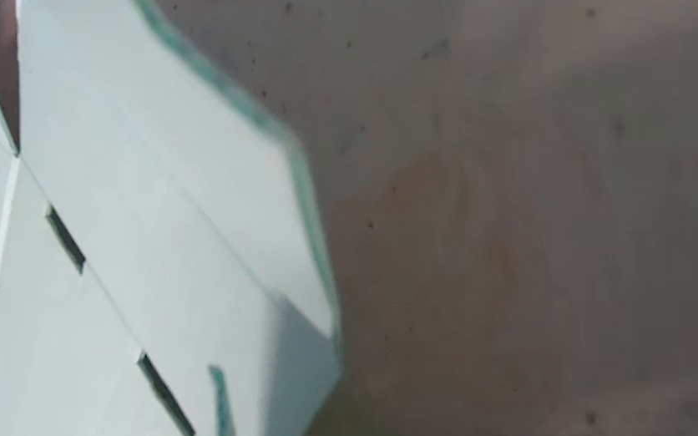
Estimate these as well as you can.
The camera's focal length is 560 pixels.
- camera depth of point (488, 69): 4.0 inches
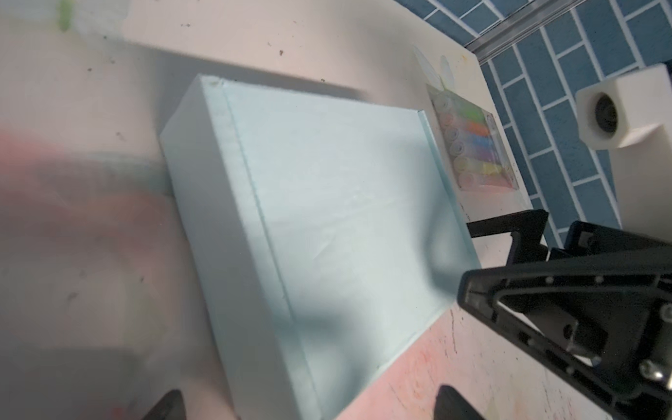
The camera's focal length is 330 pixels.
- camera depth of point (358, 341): 4.6 inches
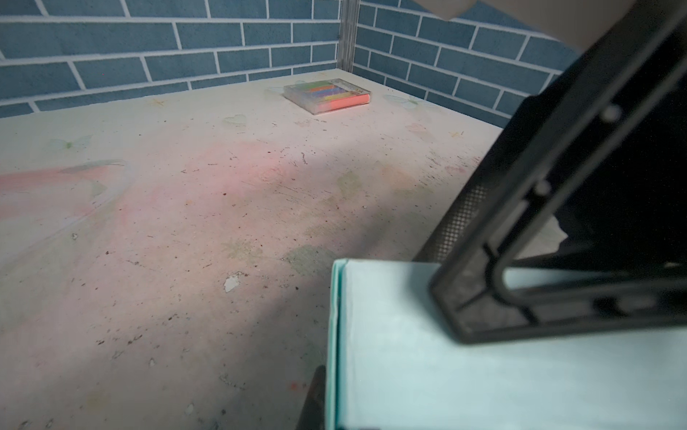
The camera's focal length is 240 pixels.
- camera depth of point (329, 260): 8.0 inches
